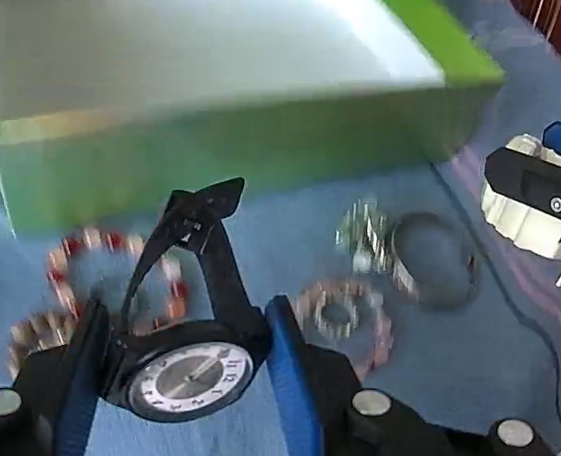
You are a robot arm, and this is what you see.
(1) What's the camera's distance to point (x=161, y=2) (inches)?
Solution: approximately 12.9 inches
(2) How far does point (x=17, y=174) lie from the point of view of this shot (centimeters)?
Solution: approximately 16.5 centimeters
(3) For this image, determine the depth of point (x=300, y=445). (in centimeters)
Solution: approximately 8.1 centimeters
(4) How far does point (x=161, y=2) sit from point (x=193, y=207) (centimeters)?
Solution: approximately 24.1 centimeters
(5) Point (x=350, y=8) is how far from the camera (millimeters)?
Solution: approximately 375 millimeters
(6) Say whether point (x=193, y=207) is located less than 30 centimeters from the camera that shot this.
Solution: yes
